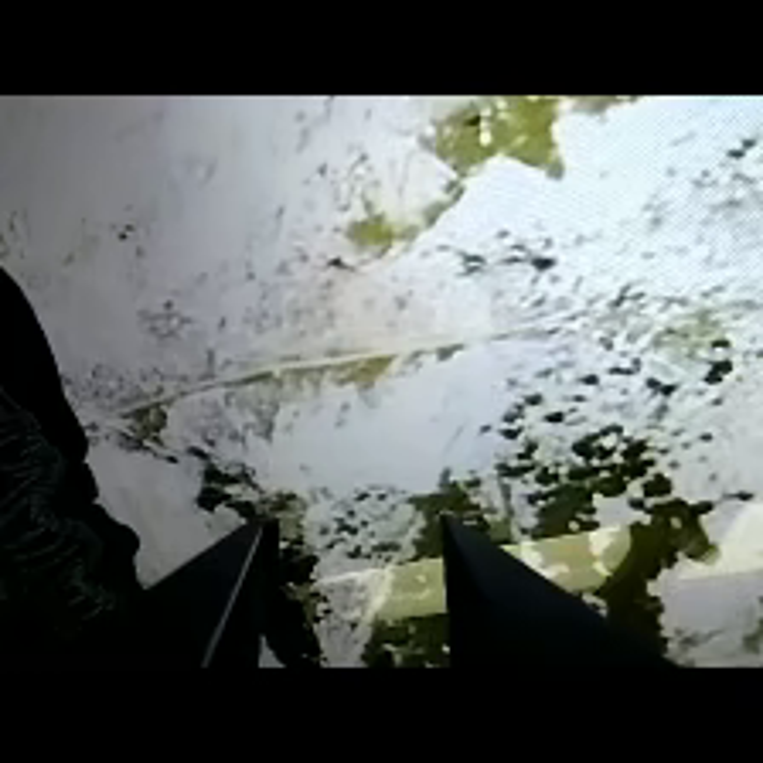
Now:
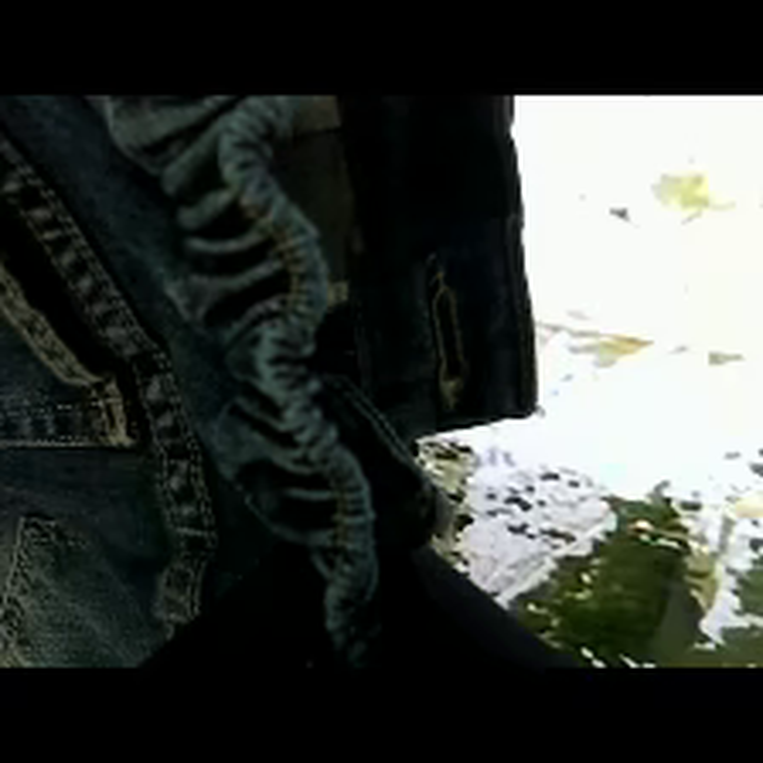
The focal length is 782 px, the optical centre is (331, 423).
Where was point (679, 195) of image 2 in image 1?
[377, 232]
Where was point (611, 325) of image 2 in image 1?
[365, 350]
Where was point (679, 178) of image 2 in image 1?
[373, 219]
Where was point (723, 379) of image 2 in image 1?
[464, 369]
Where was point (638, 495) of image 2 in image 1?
[437, 491]
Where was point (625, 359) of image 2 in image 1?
[385, 375]
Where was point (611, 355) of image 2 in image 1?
[374, 376]
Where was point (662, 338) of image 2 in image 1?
[406, 349]
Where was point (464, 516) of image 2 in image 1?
[309, 558]
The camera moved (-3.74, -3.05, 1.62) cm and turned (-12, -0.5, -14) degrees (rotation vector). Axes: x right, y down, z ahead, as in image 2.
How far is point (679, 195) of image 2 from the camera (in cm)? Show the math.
Same point in image 1: (377, 232)
Lens distortion: small
Corrected for the turn = (377, 232) rotated by (12, 0.5, 14) degrees = (457, 67)
Shift in x = 457 - 679 = -222 px
Pixels from centre = 457 - 331 = 126 px
Depth = (focal length * move right - pixels from centre * move ahead) / shift = (782 * (-3.74) - 126 * 1.62) / (-222) = (-2924.68 - 204.12) / (-222) = -3128.8 / (-222) = 14.1 cm
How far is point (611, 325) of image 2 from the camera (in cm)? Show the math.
Same point in image 1: (365, 350)
Lens distortion: small
Corrected for the turn = (365, 350) rotated by (12, 0.5, 14) degrees = (411, 192)
Shift in x = 411 - 611 = -200 px
Pixels from centre = 411 - 331 = 80 px
Depth = (focal length * move right - pixels from centre * move ahead) / shift = (782 * (-3.74) - 80 * 1.62) / (-200) = (-2924.68 - 129.6) / (-200) = -3054.28 / (-200) = 15.3 cm
